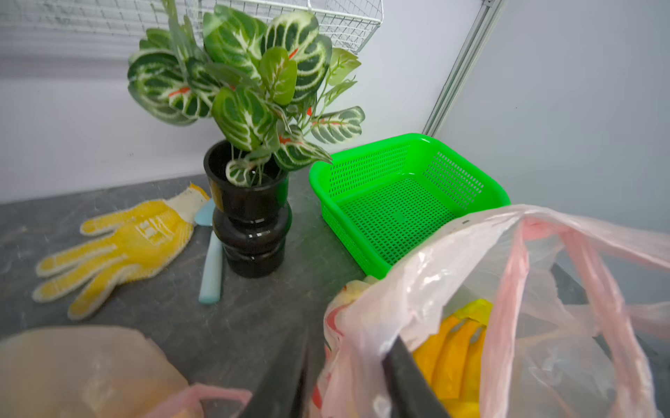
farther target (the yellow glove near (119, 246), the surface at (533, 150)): the surface at (533, 150)
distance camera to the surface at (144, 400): 19.6 cm
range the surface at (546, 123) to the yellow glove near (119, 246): 86.4 cm
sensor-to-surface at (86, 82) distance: 34.1 cm
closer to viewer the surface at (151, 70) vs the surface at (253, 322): the surface at (151, 70)
